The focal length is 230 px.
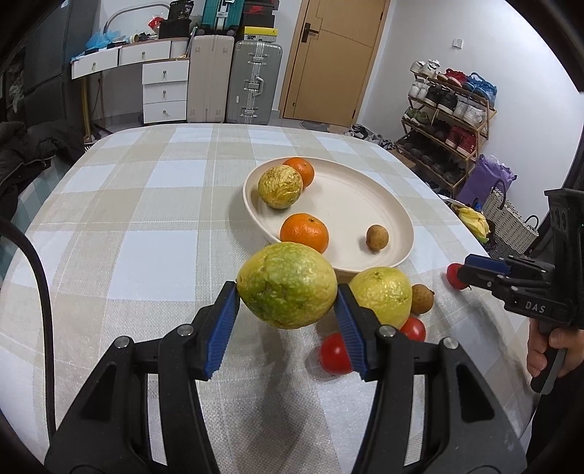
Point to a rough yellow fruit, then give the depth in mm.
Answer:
(280, 187), 245 mm

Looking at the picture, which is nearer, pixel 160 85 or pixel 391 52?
pixel 160 85

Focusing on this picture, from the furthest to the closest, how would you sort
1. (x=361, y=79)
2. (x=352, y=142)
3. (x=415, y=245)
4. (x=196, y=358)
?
(x=361, y=79), (x=352, y=142), (x=415, y=245), (x=196, y=358)

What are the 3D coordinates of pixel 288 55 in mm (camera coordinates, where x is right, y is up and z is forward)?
(25, 2279, 2315)

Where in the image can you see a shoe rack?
[449,120]

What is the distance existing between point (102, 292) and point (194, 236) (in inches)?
4.52

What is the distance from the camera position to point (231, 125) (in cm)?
49.7

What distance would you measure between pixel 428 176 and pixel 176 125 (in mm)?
1855

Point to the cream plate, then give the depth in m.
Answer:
(350, 204), 0.319 m

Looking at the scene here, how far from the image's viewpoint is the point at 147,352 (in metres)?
0.06

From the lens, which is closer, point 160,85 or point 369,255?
point 369,255

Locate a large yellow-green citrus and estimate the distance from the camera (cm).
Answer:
(287, 290), 10.8 cm

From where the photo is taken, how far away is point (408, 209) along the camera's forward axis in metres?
0.36

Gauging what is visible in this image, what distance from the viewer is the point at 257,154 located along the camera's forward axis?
1.300ft

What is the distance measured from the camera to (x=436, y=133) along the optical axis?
143.2 centimetres

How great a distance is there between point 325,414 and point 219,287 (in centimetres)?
13.8

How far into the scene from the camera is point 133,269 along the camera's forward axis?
0.572 ft

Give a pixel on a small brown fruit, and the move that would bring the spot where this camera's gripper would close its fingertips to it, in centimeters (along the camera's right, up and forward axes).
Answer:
(377, 238), offset (10.2, 2.4, 10.7)

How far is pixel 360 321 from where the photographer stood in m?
0.08

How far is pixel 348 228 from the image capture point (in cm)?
27.8

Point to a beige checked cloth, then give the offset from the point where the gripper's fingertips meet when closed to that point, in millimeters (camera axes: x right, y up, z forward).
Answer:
(146,218), offset (-163, 46, 95)

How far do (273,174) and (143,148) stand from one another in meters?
0.29

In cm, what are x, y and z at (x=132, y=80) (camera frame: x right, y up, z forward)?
(-179.9, 173.8, 170.9)
